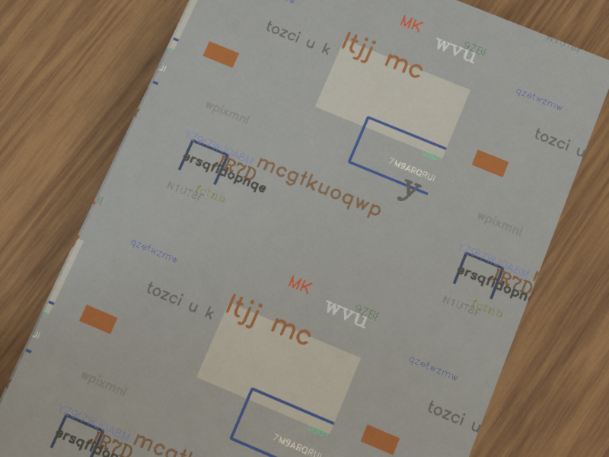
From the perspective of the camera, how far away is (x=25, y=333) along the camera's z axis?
13.55 inches

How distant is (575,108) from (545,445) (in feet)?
0.353

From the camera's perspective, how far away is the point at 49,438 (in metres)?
0.317

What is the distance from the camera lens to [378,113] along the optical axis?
1.112ft

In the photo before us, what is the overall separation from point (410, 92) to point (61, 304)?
12.8 cm

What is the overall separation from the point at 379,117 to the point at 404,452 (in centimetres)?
10.4

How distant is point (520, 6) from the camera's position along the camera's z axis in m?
0.369

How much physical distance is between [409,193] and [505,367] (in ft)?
0.213

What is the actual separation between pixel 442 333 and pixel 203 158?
9.2 cm

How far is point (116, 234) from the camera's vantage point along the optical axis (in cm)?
33.0

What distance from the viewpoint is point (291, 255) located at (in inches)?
12.96

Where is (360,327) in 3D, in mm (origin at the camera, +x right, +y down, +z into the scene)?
(17, 30, 325)

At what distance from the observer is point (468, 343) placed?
32.4 centimetres

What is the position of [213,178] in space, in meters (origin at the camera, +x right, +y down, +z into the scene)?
(-0.029, -0.016, 0.334)

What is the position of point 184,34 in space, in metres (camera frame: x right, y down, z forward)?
(-0.039, -0.062, 0.344)

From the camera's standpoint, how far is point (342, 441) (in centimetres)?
31.8

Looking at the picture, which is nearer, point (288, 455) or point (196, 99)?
point (288, 455)

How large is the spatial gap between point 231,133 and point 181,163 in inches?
0.72

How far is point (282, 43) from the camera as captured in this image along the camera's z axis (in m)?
0.343
